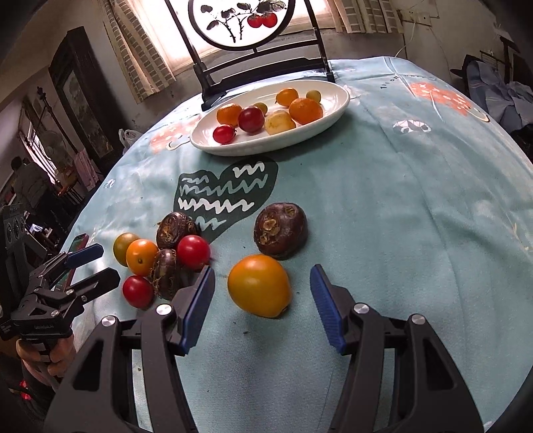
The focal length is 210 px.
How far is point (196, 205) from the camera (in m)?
0.221
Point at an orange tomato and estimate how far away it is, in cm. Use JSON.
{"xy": [141, 251], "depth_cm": 16.4}
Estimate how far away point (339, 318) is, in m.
0.072
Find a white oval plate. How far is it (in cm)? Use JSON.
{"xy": [335, 98], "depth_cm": 27.4}
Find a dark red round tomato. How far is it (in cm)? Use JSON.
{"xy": [193, 250], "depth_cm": 15.9}
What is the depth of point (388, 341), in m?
0.061
